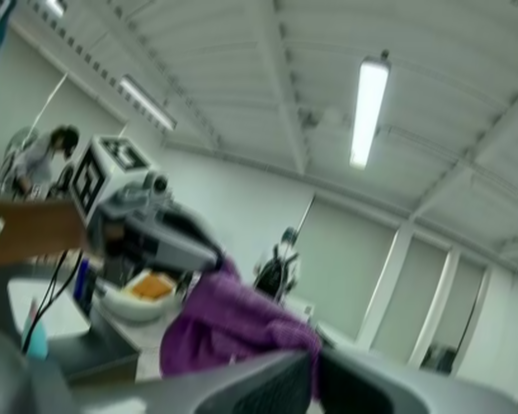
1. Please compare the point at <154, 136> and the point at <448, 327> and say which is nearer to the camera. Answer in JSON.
{"answer": "point at <448, 327>"}
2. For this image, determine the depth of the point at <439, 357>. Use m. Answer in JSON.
{"answer_m": 1.62}
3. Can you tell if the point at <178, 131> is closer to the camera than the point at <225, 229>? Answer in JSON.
{"answer": false}
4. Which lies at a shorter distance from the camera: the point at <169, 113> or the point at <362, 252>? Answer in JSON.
{"answer": "point at <362, 252>"}
